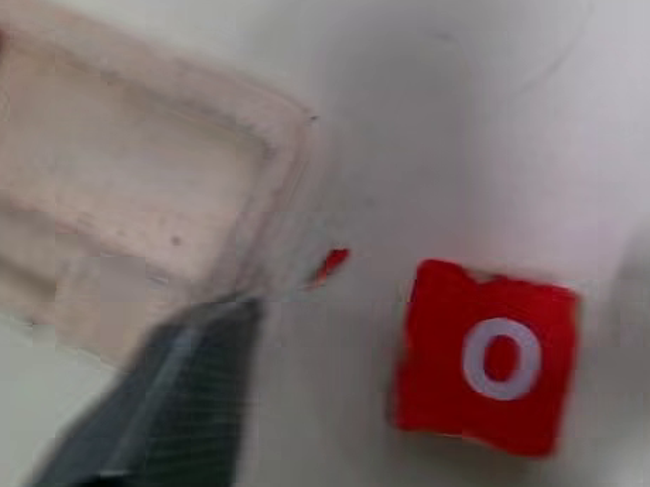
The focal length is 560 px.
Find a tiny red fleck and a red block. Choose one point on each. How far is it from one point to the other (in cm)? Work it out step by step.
Tiny red fleck: pixel (337, 257), depth ≈ 11.1 cm
Red block: pixel (488, 367), depth ≈ 9.9 cm
Gap across the image ≈ 3.5 cm
Depth gap = 11.1 − 9.9 = 1.2 cm
Distance = √(gap across the image² + depth gap²) = √(3.5² + 1.2²) = 3.7 cm
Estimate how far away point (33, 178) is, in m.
0.109
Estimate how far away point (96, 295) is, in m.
0.106
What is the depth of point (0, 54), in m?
0.114
